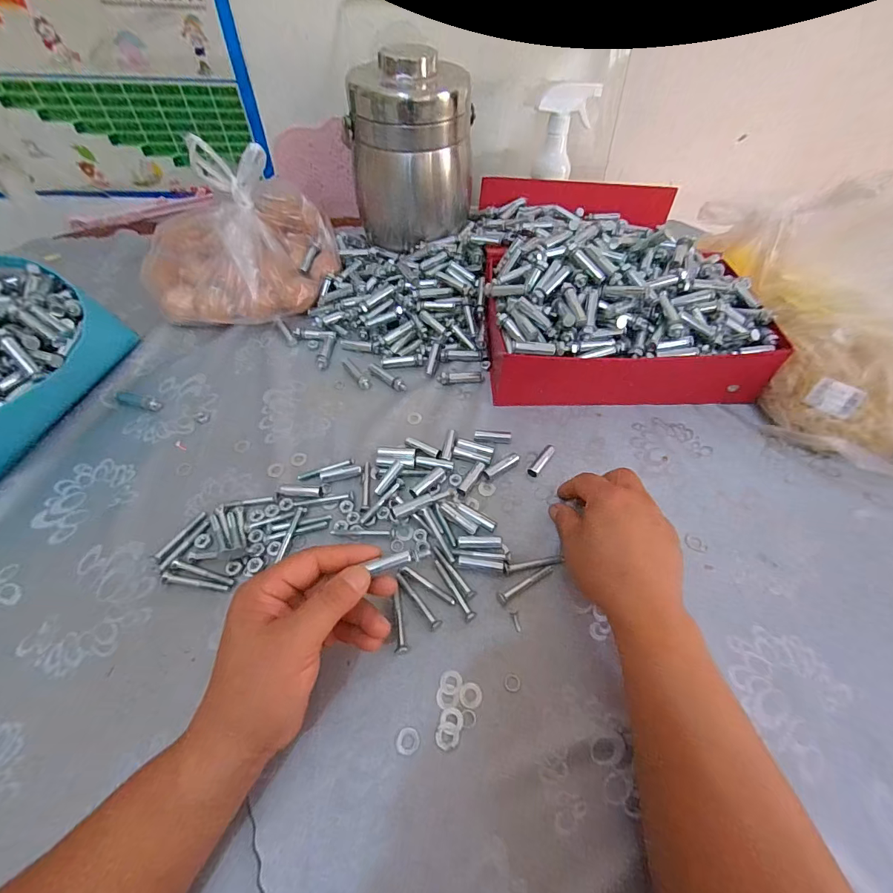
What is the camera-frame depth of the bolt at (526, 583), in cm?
34.8
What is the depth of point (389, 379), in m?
0.481
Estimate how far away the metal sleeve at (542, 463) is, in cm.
42.0
